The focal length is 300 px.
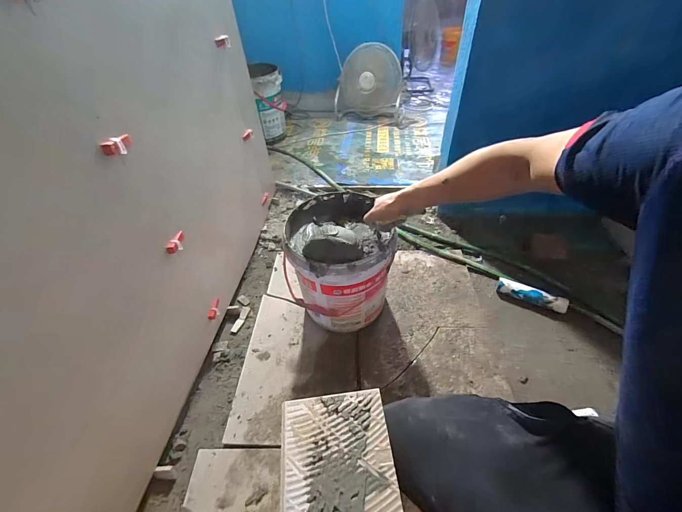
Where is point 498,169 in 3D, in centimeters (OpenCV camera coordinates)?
(24.3, -13.3, 46.5)

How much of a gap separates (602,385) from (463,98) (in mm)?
1009

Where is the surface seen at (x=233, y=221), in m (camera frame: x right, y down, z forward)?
(-0.491, -0.158, 1.378)

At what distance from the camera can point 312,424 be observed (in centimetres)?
46.9

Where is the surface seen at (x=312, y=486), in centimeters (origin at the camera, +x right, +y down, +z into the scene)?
(-3.9, 31.6, 41.3)

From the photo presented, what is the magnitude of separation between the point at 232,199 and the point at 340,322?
0.822 m

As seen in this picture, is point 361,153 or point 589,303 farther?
point 361,153

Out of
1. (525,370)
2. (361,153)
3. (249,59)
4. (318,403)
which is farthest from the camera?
(249,59)

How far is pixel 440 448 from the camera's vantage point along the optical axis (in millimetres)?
439

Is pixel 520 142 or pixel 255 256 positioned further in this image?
pixel 255 256

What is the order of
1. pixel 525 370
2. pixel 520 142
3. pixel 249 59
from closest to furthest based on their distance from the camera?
pixel 520 142
pixel 525 370
pixel 249 59

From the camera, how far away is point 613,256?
1.045 meters

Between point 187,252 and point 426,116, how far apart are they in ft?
5.914

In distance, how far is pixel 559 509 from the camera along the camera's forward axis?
37.1 cm

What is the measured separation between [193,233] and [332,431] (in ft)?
3.499

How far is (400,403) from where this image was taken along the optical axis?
1.712 feet

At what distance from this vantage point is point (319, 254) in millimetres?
731

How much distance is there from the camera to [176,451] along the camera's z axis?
771mm

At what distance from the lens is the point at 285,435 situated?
1.509 ft

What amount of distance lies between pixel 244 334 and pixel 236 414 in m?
0.255

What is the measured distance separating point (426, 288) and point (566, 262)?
20.71 inches

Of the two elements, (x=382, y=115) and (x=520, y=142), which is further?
(x=382, y=115)

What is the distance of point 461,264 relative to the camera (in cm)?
117.2
